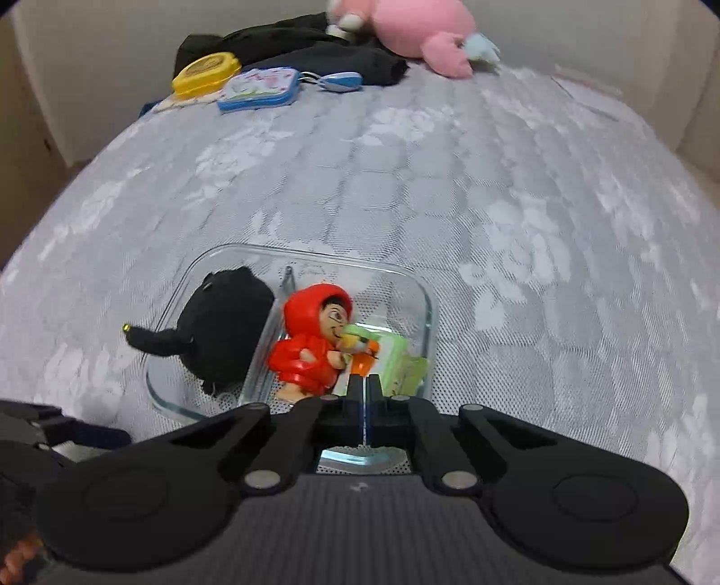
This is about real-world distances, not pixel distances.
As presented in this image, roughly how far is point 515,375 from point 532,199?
0.248 m

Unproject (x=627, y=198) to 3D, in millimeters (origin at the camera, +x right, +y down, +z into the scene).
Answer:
(437, -172, 395)

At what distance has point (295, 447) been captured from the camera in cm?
7.0

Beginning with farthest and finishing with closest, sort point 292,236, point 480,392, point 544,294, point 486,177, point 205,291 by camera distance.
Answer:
point 486,177
point 292,236
point 544,294
point 480,392
point 205,291

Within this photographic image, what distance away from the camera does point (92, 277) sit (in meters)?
0.309

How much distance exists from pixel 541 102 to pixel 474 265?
59.9 cm

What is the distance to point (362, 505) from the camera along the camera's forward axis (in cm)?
5.0

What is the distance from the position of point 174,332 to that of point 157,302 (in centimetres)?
13.6

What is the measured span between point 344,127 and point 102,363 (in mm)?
457

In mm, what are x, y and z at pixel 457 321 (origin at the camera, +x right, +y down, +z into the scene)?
(83, 15, 278)

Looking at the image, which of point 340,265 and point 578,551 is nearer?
point 578,551

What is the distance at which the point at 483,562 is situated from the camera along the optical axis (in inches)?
1.41

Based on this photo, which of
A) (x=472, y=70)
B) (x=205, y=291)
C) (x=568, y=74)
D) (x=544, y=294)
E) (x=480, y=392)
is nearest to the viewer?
(x=205, y=291)

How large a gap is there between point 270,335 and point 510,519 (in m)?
0.206

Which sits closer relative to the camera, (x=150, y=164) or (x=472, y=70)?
(x=150, y=164)

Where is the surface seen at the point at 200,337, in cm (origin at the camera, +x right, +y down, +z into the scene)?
(-10.3, 2.2, 19.9)

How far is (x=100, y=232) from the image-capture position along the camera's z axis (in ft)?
1.158

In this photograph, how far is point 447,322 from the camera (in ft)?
0.909

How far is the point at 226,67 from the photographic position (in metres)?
0.559

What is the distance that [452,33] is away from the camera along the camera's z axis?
592 mm

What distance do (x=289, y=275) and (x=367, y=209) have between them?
0.467ft

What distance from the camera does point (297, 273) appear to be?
307 millimetres

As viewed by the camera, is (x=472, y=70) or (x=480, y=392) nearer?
(x=480, y=392)
